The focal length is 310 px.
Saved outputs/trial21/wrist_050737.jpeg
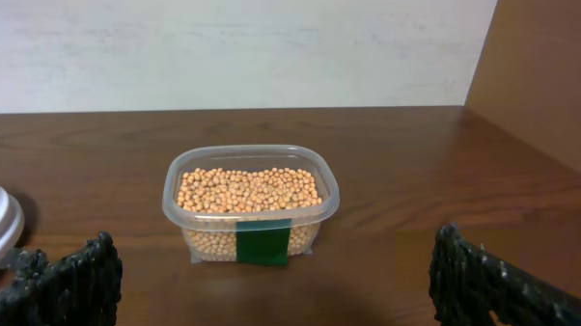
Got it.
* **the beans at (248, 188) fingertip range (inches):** 8.7
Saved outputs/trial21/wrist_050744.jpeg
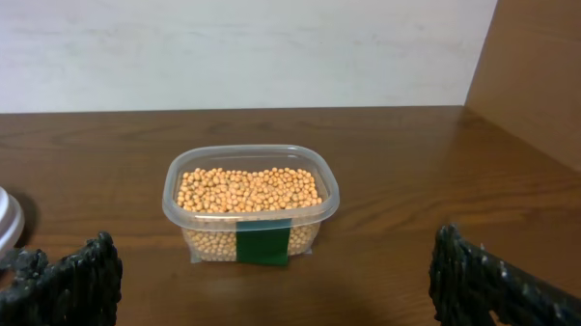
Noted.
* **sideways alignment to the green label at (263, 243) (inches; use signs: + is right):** -0.2
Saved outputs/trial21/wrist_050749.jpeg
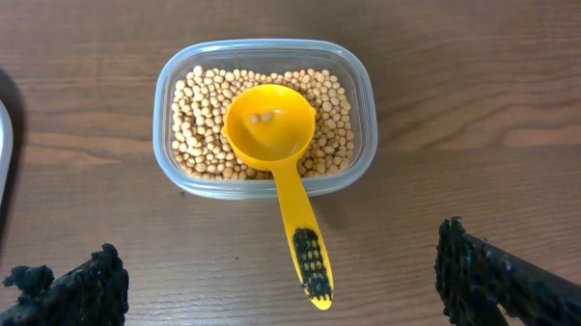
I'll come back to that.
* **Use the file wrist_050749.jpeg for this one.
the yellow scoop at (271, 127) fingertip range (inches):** 6.7
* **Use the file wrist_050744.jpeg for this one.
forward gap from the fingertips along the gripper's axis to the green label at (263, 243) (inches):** 5.8
